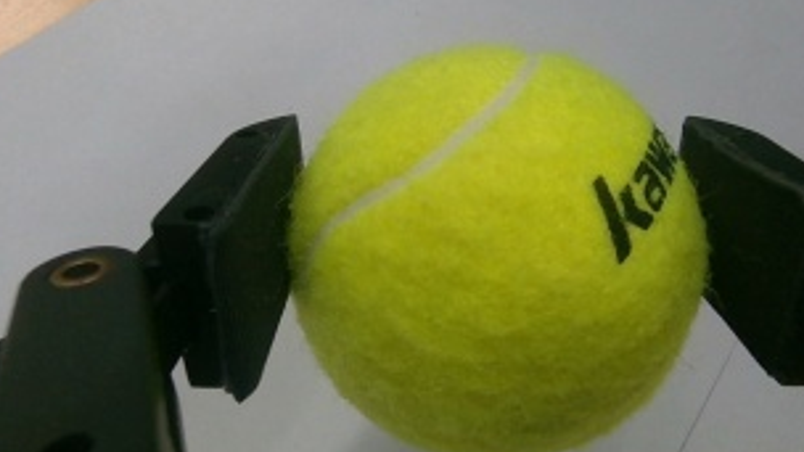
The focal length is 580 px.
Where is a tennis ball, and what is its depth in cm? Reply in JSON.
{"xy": [495, 233], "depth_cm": 7.8}
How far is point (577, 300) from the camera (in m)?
0.079
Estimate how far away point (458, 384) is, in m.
0.081
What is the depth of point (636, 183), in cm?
8.5
